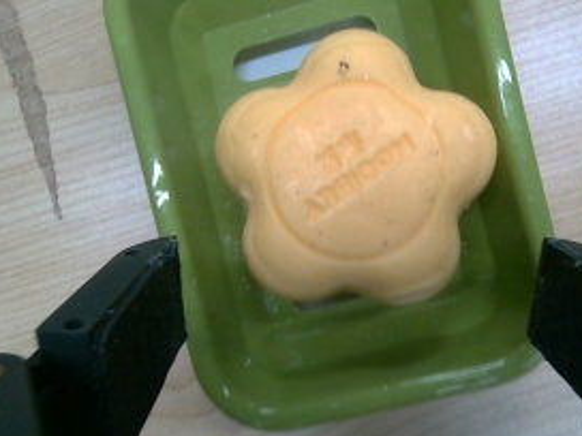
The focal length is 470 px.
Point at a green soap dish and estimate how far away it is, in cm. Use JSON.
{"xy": [298, 366], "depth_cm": 12.8}
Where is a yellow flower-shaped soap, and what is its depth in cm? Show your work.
Position in the image: (356, 152)
Endpoints: (243, 99), (457, 262)
Apparent span = sqrt((457 - 243)**2 + (262 - 99)**2) = 269 px
Physical span ~ 5.5 cm
Depth = focal length * physical span / apparent span = 470 * 5.5 / 269 = 9.6 cm
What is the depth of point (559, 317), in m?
0.087
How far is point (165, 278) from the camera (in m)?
0.085
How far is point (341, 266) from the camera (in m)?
0.099
